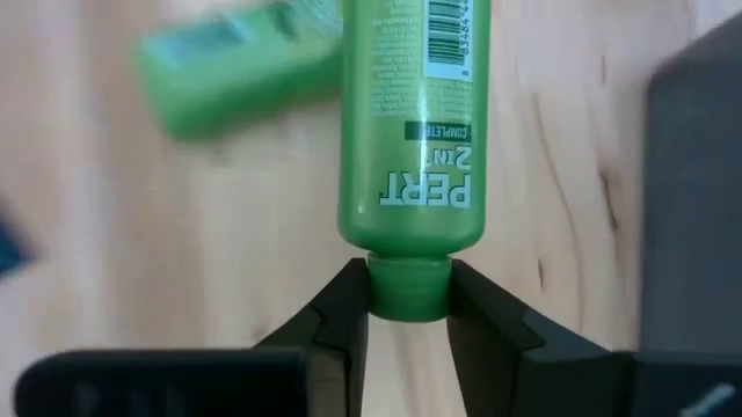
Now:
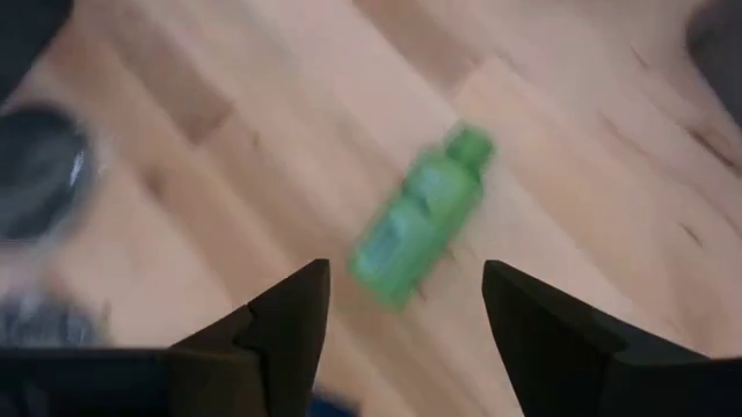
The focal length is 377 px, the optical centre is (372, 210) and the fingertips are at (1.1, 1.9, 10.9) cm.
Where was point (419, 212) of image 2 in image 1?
[275, 29]
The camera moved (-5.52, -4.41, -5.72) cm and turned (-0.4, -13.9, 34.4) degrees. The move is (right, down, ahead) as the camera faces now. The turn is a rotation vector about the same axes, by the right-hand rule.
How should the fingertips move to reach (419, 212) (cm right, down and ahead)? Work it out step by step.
In image 1: (275, 29)
Lens distortion: small
Without the rotation = (275, 29) rotated by (0.4, 13.9, -34.4) degrees = (283, 93)
Shift in x = 283 - 419 = -136 px
Pixels from centre = 283 - 372 = -89 px
Depth = (focal length * move right - pixels from centre * move ahead) / shift = (377 * (-5.52) - (-89) * (-5.72)) / (-136) = (-2081.04 - 509.08) / (-136) = -2590.12 / (-136) = 19.0 cm
Right of the camera = (x - centre x) * depth / focal length = (419 - 372) * 19.0 / 377 = 2.4 cm
Down from the camera = (y - centre y) * depth / focal length = (212 - 210) * 19.0 / 377 = 0.1 cm
Offset = (right, down, depth) - fingertips = (2.4, 0.1, 19.0) - (1.1, 1.9, 10.9) = (1.3, -1.8, 8.1) cm
Between the fingers? no
